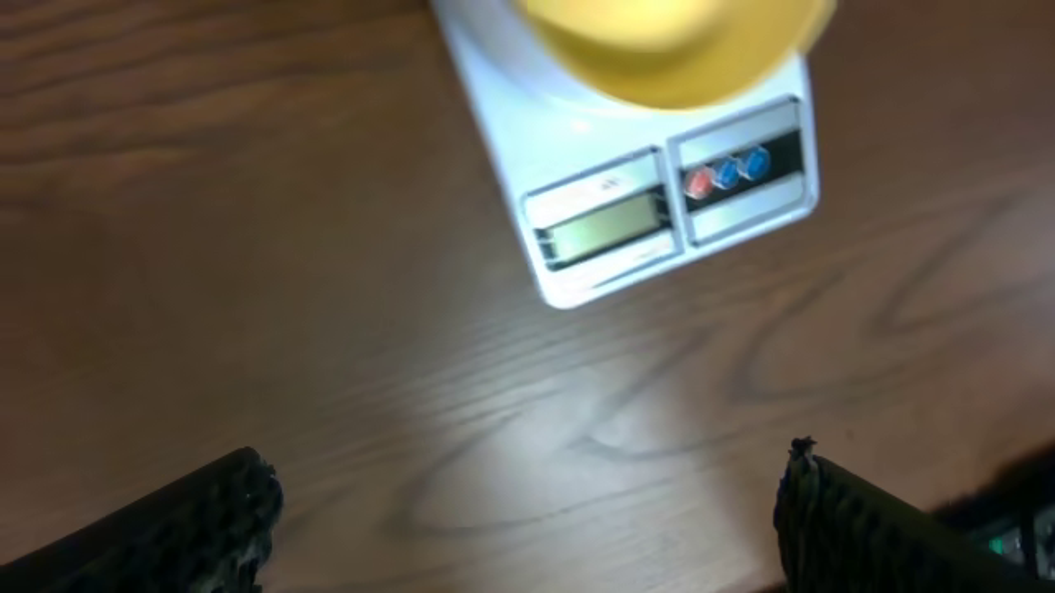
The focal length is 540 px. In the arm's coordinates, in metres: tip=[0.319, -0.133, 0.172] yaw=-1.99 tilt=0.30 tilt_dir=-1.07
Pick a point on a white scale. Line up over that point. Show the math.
White scale: pixel (643, 188)
Going straight down, the gripper lands at: (461, 286)
Offset right in the picture ~ 0.085 m
Offset up in the picture ~ 0.050 m
Picture right, in the arm's axes = (cos(yaw), sin(yaw)) = (cos(-1.99), sin(-1.99)) = (-0.407, -0.913)
Picture up, in the arm's axes = (-sin(yaw), cos(yaw)) = (0.913, -0.407)
Move = offset right * picture right + offset up * picture up = 0.085 * (-0.407, -0.913) + 0.050 * (0.913, -0.407) = (0.011, -0.098) m
Target = tip + move = (0.319, -0.133) + (0.011, -0.098) = (0.330, -0.231) m
Length of the move = sqrt(0.011**2 + (-0.098)**2) = 0.099 m
Lined up before moving (within 0.02 m)? 0.099 >= 0.02, so no
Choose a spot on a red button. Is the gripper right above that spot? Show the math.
Red button: pixel (701, 178)
Going straight down, the gripper lands at: (461, 286)
Offset right in the picture ~ 0.115 m
Offset up in the picture ~ 0.054 m
Picture right, in the arm's axes = (cos(yaw), sin(yaw)) = (cos(-1.99), sin(-1.99)) = (-0.407, -0.913)
Picture up, in the arm's axes = (-sin(yaw), cos(yaw)) = (0.913, -0.407)
Move = offset right * picture right + offset up * picture up = 0.115 * (-0.407, -0.913) + 0.054 * (0.913, -0.407) = (0.002, -0.127) m
Target = tip + move = (0.319, -0.133) + (0.002, -0.127) = (0.321, -0.260) m
Length of the move = sqrt(0.002**2 + (-0.127)**2) = 0.127 m
Lined up (within 0.02 m)? 0.127 >= 0.02, so no
